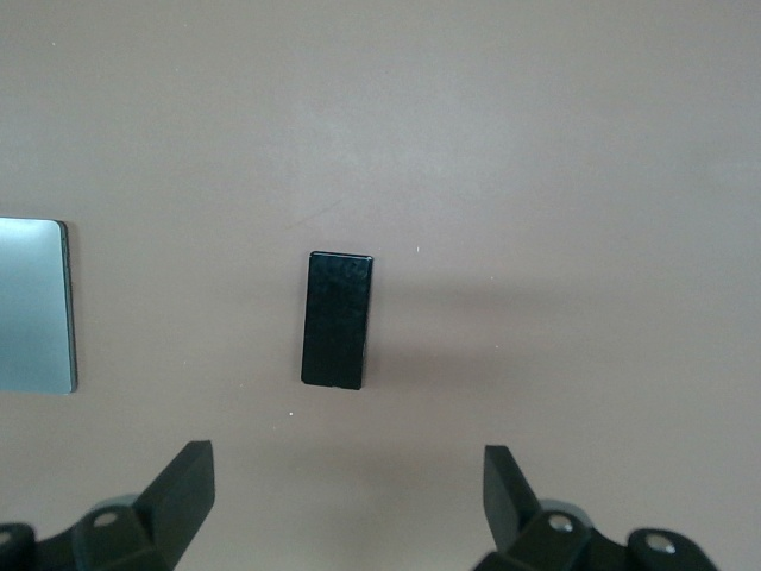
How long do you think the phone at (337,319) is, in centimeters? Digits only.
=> 15.5
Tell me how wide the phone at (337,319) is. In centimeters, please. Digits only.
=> 7.0
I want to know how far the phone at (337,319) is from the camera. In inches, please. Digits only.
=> 20.9
